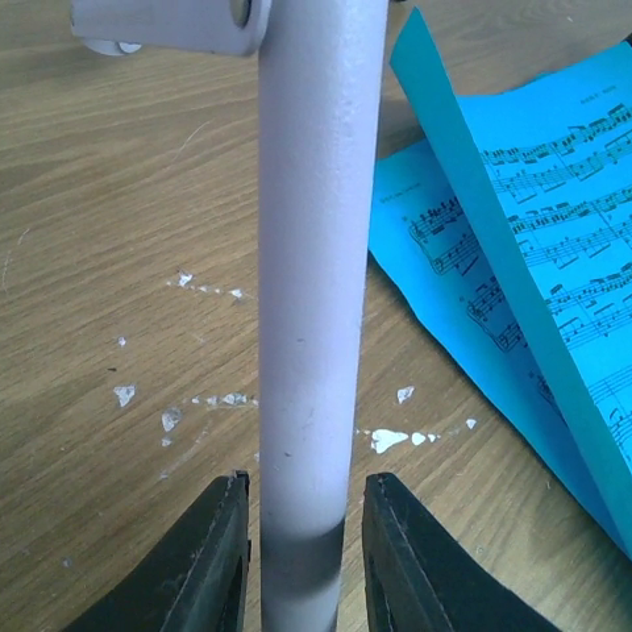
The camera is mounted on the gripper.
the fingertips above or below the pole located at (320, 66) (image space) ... below
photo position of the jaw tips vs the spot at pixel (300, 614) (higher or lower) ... higher
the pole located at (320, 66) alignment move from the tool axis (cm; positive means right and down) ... (0, -7)
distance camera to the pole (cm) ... 6
